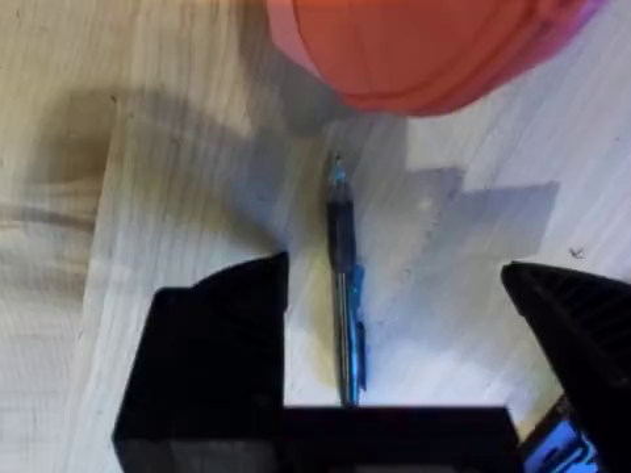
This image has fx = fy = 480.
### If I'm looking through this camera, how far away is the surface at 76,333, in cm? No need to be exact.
That's 20 centimetres.

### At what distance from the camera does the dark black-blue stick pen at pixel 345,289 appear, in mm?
214 millimetres or so.

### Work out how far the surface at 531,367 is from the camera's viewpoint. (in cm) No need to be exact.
Roughly 29 centimetres from the viewpoint.

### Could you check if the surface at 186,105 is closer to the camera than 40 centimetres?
yep

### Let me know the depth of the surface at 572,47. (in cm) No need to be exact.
About 19 centimetres from the camera.

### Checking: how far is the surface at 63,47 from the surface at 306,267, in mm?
124 millimetres

